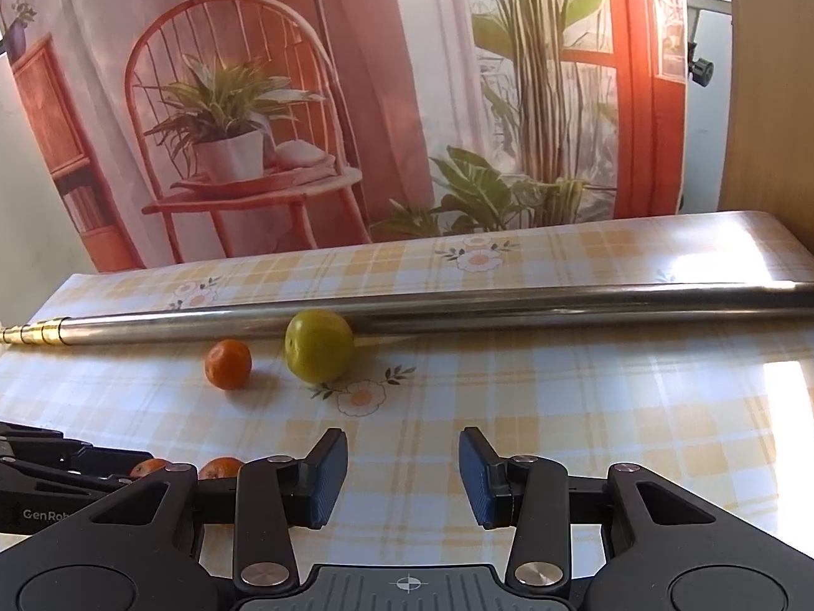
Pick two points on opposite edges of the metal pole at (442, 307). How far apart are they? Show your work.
Real size: about 2.6 cm
Edges: (442, 292), (444, 332)
Apparent size = sqrt((444 - 442)^2 + (332 - 292)^2) = 40 px
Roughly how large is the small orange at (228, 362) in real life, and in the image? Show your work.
Real size: about 3.5 cm
Edges: (228, 339), (228, 390)
Apparent size = 390 - 339 = 51 px
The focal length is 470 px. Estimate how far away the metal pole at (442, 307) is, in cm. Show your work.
Depth = focal length * real size / apparent size = 470 * 2.6 / 40 = 30.6 cm
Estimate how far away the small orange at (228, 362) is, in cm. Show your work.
Depth = focal length * real size / apparent size = 470 * 3.5 / 51 = 32.3 cm
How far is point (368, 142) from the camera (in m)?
0.668
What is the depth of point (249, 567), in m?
0.058
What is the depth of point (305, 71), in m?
0.600
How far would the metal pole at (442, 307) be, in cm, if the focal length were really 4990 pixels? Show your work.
Depth = focal length * real size / apparent size = 4990 * 2.6 / 40 = 324.4 cm
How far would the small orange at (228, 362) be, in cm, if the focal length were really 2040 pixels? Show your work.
Depth = focal length * real size / apparent size = 2040 * 3.5 / 51 = 140.0 cm
